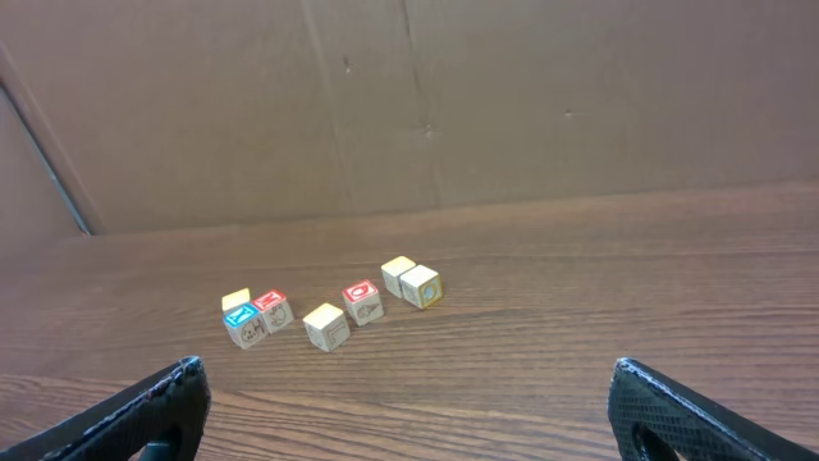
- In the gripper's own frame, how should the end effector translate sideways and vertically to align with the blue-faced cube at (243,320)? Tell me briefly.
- Go 16.5 centimetres left and 18.7 centimetres down.
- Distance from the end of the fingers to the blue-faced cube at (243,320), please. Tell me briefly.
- 36.6 centimetres, roughly.
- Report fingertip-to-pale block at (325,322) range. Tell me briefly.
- Around 30.7 centimetres to the pale block at (325,322).
